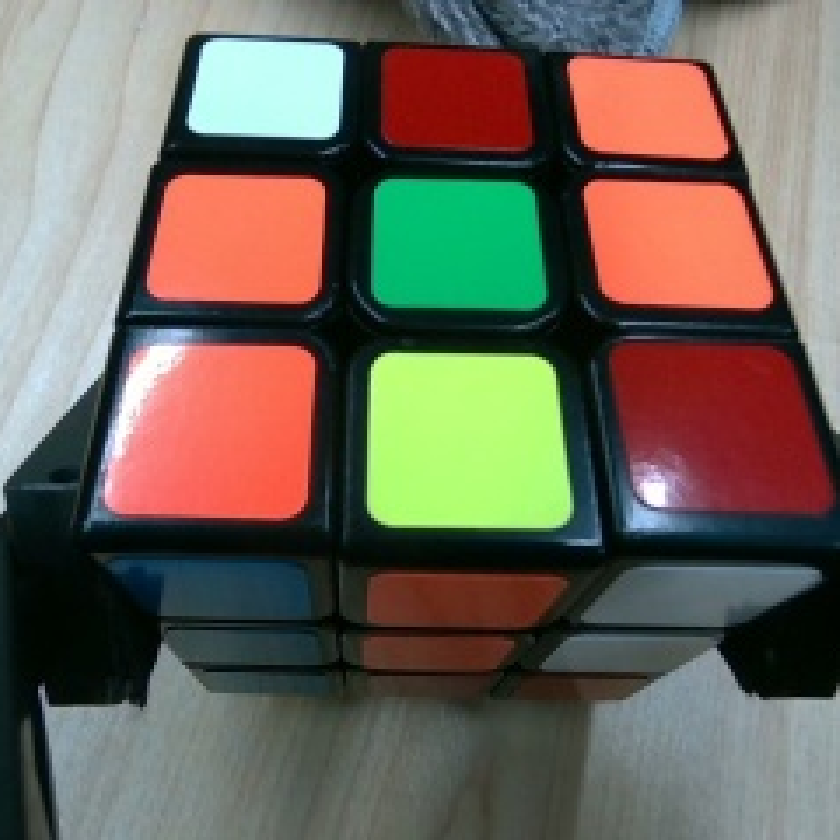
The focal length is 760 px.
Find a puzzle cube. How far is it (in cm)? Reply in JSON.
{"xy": [463, 299], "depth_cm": 7.2}
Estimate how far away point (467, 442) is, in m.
0.07
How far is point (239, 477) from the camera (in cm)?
6.3
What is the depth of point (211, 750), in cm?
11.0
